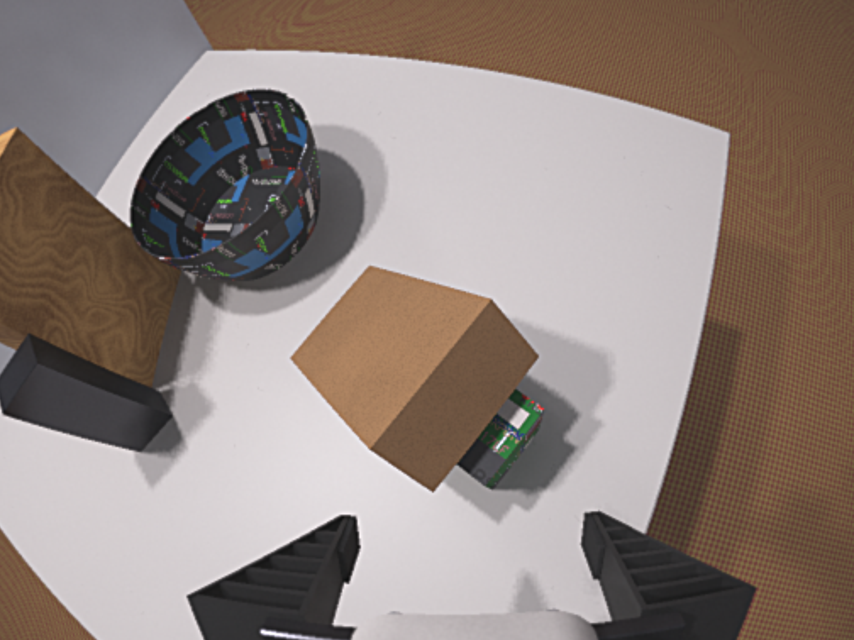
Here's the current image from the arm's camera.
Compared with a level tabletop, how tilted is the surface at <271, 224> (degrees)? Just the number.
83

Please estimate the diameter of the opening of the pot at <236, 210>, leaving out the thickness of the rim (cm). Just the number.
18.1

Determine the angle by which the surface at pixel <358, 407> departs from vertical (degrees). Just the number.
52

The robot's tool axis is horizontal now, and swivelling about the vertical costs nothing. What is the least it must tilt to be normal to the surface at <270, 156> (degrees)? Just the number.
23

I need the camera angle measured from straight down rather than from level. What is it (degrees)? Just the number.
24

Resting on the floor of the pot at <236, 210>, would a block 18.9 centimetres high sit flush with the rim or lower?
No

